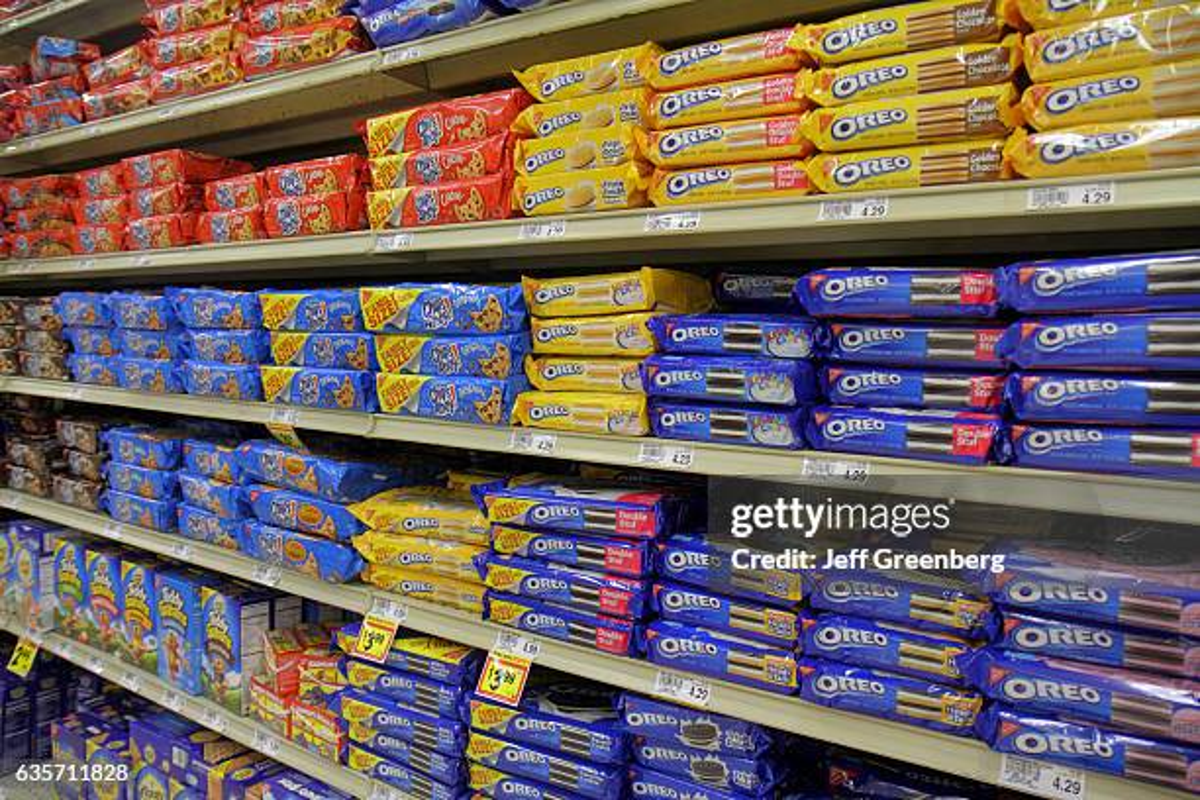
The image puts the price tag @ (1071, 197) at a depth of 36.2in.
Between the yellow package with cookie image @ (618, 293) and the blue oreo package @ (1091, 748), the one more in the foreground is the blue oreo package.
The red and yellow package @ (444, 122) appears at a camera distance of 53.1in.
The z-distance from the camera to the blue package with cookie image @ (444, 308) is 52.3in.
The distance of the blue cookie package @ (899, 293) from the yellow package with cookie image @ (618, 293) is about 13.1in.
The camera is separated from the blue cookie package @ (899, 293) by 40.5in.
